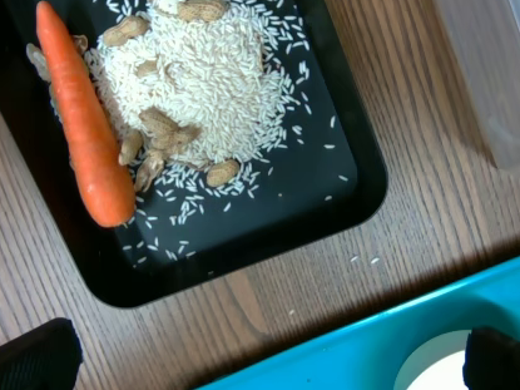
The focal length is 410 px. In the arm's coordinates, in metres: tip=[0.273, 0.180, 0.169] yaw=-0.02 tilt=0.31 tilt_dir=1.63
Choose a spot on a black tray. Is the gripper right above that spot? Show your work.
Black tray: pixel (278, 221)
Where the gripper would land: (278, 209)
Error right in the image ≈ 0.000 m
Error up in the image ≈ -0.008 m
Image right, in the arm's axes = (cos(yaw), sin(yaw)) = (cos(-0.02), sin(-0.02)) = (1.000, -0.020)
Image up, in the arm's axes = (-sin(yaw), cos(yaw)) = (0.020, 1.000)
Move = error right × image right + error up × image up = 0.000 × (1.000, -0.020) + (-0.008) × (0.020, 1.000) = (0.000, -0.008) m
Goal = tip + move = (0.273, 0.180) + (0.000, -0.008) = (0.273, 0.172) m
Length of the move = √(0.000² + (-0.008)²) = 0.008 m
Lined up (within 0.02 m)? 0.008 < 0.02, so yes
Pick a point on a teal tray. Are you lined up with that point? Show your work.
Teal tray: pixel (323, 383)
Where the gripper would land: (278, 209)
Error right in the image ≈ 0.033 m
Error up in the image ≈ -0.123 m
Image right, in the arm's axes = (cos(yaw), sin(yaw)) = (cos(-0.02), sin(-0.02)) = (1.000, -0.020)
Image up, in the arm's axes = (-sin(yaw), cos(yaw)) = (0.020, 1.000)
Move = error right × image right + error up × image up = 0.033 × (1.000, -0.020) + (-0.123) × (0.020, 1.000) = (0.031, -0.124) m
Goal = tip + move = (0.273, 0.180) + (0.031, -0.124) = (0.304, 0.056) m
Length of the move = √(0.031² + (-0.124)²) = 0.128 m
Lined up (within 0.02 m)? 0.128 ≥ 0.02, so no
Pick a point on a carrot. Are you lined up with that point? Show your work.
Carrot: pixel (103, 177)
Where the gripper would land: (278, 209)
Error right in the image ≈ -0.103 m
Error up in the image ≈ 0.022 m
Image right, in the arm's axes = (cos(yaw), sin(yaw)) = (cos(-0.02), sin(-0.02)) = (1.000, -0.020)
Image up, in the arm's axes = (-sin(yaw), cos(yaw)) = (0.020, 1.000)
Move = error right × image right + error up × image up = -0.103 × (1.000, -0.020) + 0.022 × (0.020, 1.000) = (-0.103, 0.024) m
Goal = tip + move = (0.273, 0.180) + (-0.103, 0.024) = (0.170, 0.204) m
Length of the move = √((-0.103)² + 0.024²) = 0.106 m
Lined up (within 0.02 m)? 0.106 ≥ 0.02, so no
